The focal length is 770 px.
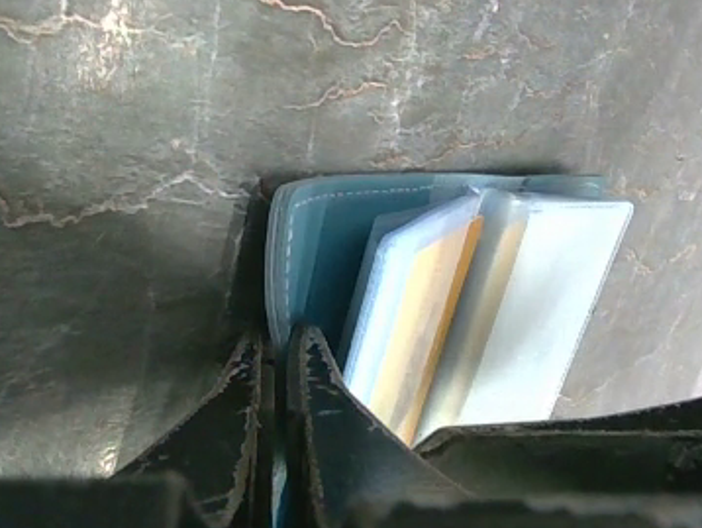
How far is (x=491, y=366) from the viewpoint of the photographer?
0.214 m

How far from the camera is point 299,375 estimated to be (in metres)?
0.118

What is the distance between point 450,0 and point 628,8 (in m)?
0.100

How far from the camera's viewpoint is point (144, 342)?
127 mm

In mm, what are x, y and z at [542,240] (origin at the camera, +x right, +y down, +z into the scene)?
(49, -6, 204)

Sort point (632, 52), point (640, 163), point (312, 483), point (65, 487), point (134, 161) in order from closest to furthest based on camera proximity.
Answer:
point (65, 487), point (312, 483), point (134, 161), point (632, 52), point (640, 163)

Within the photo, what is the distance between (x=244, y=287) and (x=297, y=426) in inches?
1.93

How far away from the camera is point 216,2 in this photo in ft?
0.360

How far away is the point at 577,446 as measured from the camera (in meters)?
0.175

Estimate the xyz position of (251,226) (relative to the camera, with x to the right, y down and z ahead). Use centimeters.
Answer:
(-1.8, -0.7, 13.7)

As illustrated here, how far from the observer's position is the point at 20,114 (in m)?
0.092

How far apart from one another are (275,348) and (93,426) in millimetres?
34

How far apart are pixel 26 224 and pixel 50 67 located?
2.1 centimetres

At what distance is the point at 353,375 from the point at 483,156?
73mm

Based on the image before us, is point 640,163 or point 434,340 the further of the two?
point 640,163

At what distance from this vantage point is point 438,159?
0.180 meters

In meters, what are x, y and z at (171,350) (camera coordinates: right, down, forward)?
(-0.032, 0.015, 0.133)

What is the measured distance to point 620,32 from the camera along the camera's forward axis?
23.5 centimetres

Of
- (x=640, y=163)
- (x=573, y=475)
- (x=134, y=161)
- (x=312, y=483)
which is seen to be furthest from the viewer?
(x=640, y=163)

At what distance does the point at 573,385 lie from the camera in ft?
1.215

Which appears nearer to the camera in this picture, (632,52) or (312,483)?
(312,483)

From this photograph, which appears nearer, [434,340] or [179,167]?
[179,167]

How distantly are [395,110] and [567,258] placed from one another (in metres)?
0.085
